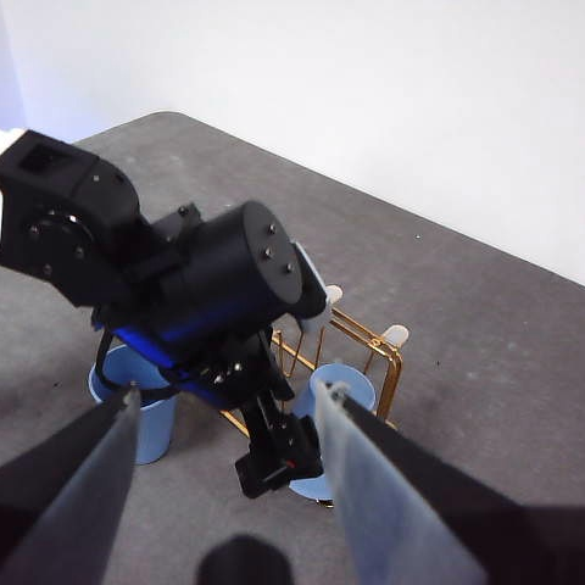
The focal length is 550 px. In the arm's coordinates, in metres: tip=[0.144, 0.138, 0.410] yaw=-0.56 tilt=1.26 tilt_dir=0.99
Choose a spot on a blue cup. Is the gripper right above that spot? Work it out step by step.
Blue cup: at (126, 366)
Where the gripper would land: below the picture
Offset right in the picture ≈ -0.087 m
Offset up in the picture ≈ 0.287 m
Picture right, in the arm's axes = (cos(yaw), sin(yaw)) = (cos(-0.56), sin(-0.56)) = (0.847, -0.531)
Picture up, in the arm's axes = (-sin(yaw), cos(yaw)) = (0.531, 0.847)
Move = offset right · picture right + offset up · picture up = -0.087 · (0.847, -0.531) + 0.287 · (0.531, 0.847) = (0.079, 0.289) m
Target = tip + move = (0.144, 0.138) + (0.079, 0.289) = (0.223, 0.427) m
Distance to move = √(0.079² + 0.289²) = 0.300 m
Lined up (within 0.02 m)? 0.300 ≥ 0.02, so no
